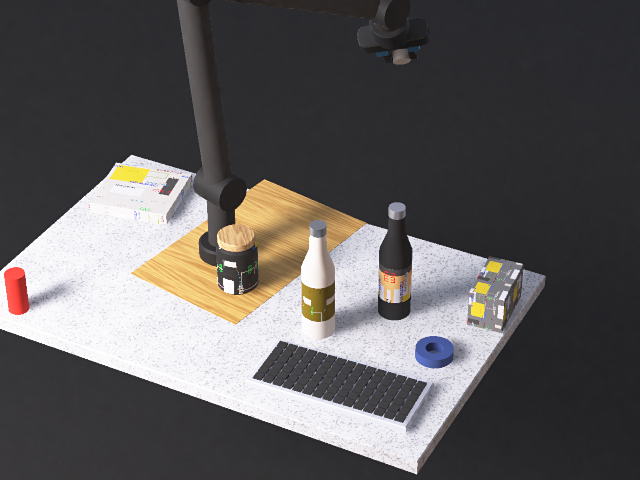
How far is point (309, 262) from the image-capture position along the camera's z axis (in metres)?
2.965

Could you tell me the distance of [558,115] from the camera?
4908mm

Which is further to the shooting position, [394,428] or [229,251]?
[229,251]

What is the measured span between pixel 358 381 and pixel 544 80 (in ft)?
7.698

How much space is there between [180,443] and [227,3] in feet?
6.905

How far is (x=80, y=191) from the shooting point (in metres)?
4.589

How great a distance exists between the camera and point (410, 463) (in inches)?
109.93

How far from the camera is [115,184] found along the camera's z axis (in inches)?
134.47

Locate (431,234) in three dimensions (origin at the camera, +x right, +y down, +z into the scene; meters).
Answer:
(0.292, -0.014, 4.421)

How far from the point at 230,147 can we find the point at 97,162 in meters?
0.375

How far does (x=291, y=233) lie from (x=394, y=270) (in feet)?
1.156

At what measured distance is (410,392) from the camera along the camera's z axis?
2905mm

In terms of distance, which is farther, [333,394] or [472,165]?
[472,165]

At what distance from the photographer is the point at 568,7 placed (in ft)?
17.891

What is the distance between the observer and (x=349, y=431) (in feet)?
9.335

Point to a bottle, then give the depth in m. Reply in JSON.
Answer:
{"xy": [395, 267], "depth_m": 3.021}

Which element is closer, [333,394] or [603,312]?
[333,394]

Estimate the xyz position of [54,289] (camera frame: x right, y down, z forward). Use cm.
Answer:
(-49.8, 9.3, 316.9)
